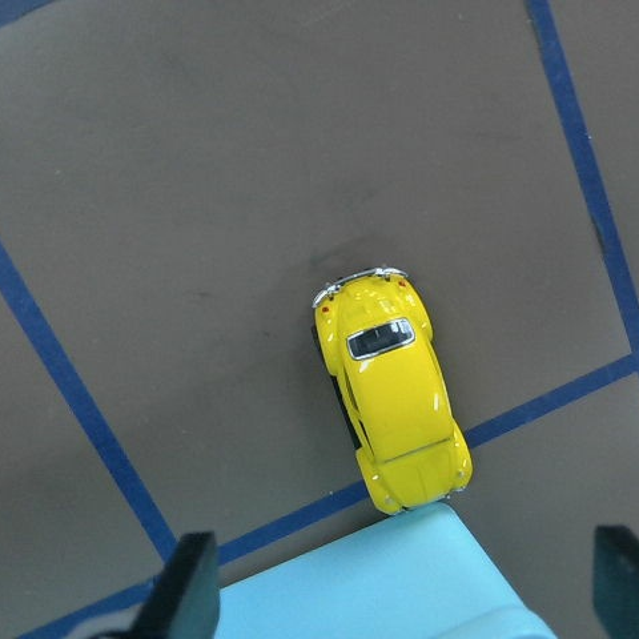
[request] State the lateral offset of the car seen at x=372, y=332 with respect to the gripper tips. Use a full sentence.
[reply] Centering the tool tip on the car calls for a sideways translation of 0.6 cm to the left.
[request] Looking at this wrist-camera photo, should the end effector go up or down to be pointed right at the car? Use a full sentence.
[reply] In the camera picture, the vertical way to aim at the car is up.
[request] What's the approach-axis offset to the car from the fingertips? Use a full sentence.
[reply] The gripper's remaining advance to be level with the car is 8.4 cm.
